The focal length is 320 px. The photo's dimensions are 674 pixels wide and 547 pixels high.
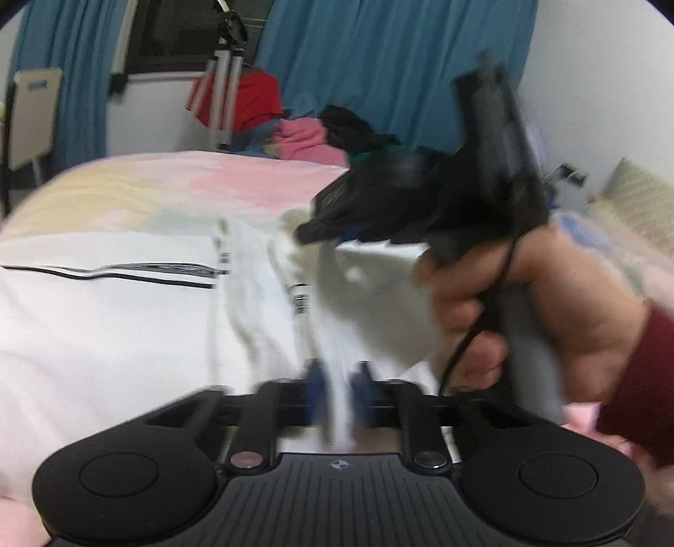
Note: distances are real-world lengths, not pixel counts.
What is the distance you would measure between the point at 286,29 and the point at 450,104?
3.488ft

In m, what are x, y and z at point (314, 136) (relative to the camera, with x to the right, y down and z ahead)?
(-0.115, -0.730, 1.328)

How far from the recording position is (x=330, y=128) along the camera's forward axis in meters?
1.395

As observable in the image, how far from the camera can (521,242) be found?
0.421ft

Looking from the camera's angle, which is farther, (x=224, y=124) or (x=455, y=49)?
(x=455, y=49)

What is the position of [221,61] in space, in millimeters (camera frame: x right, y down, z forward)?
(-409, -810, 813)

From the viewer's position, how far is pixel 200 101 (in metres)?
0.972

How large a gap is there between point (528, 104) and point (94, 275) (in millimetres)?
2314

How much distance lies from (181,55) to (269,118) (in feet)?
2.459

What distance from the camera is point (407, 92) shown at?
1.520 meters

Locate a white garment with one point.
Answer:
(105, 328)

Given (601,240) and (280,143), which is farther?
(280,143)

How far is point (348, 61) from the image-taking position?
1347 mm

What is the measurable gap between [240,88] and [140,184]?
0.959 metres

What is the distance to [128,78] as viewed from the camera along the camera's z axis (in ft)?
3.480

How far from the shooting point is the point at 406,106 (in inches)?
61.92

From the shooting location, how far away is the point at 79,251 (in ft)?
0.691

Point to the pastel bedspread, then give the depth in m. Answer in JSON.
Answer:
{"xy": [168, 185], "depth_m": 0.412}

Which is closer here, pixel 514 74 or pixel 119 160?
pixel 119 160
